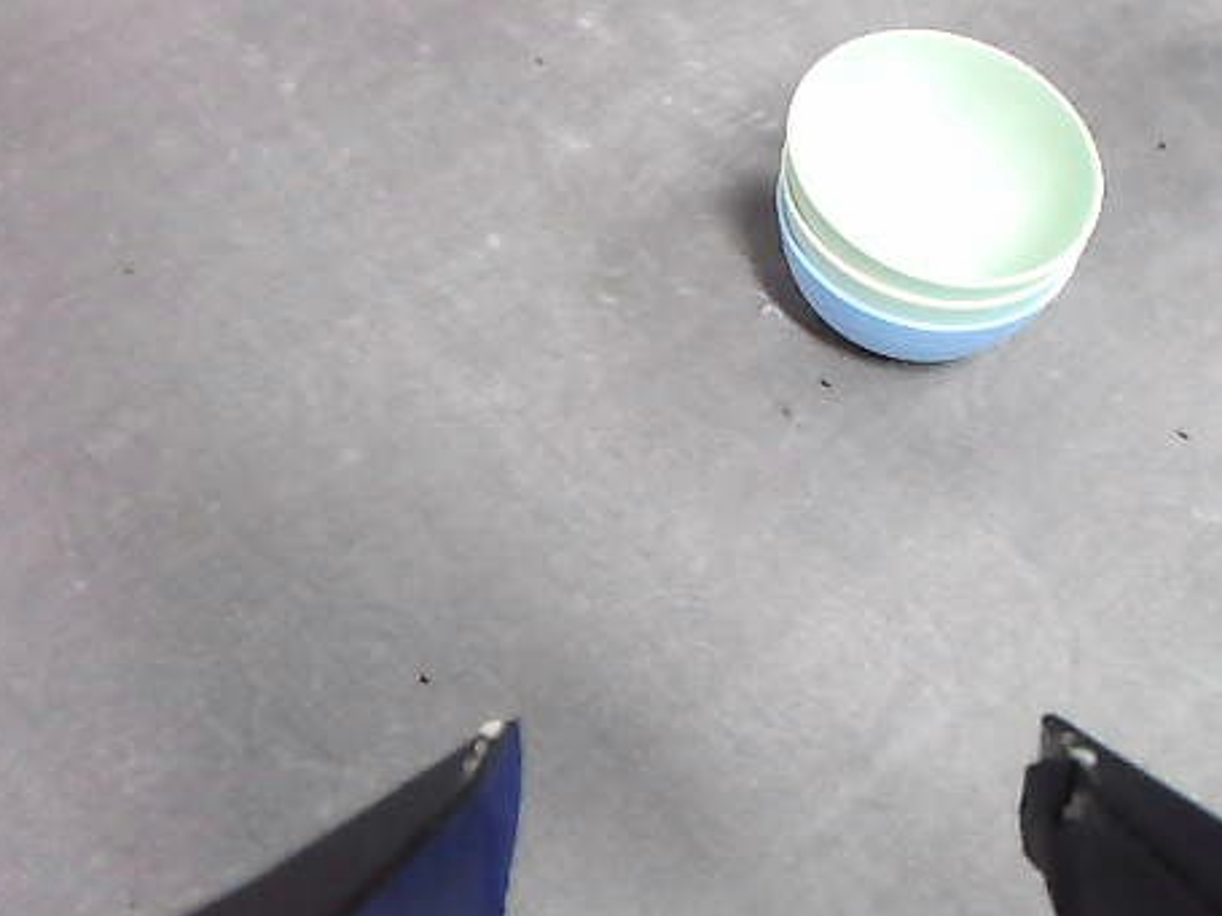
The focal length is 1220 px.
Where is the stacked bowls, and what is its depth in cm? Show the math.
Position in the image: (944, 197)
Endpoints: (903, 361), (968, 39)
Apparent size = √((968 - 903)² + (361 - 39)²) = 328 px
True size ≈ 15.3 cm
Depth = focal length · true size / apparent size = 1220 · 15.3 / 328 = 56.9 cm
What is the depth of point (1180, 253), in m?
0.626
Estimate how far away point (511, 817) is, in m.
0.128
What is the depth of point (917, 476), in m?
0.536
